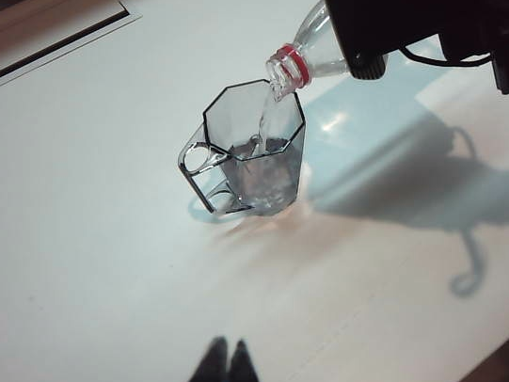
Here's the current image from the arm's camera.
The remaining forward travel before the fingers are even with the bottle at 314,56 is 0.230 m.
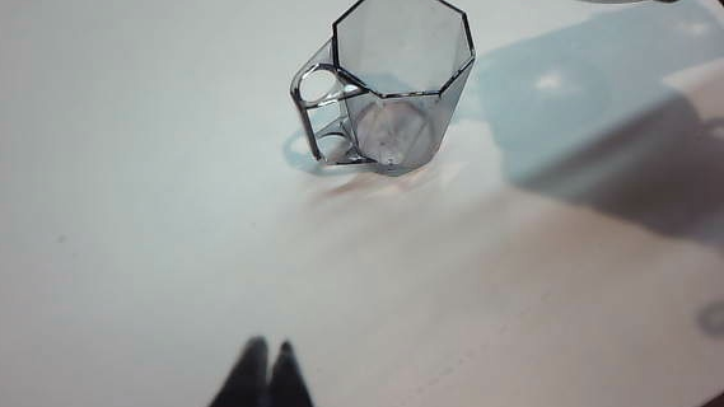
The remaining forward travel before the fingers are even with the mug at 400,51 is 0.294 m.
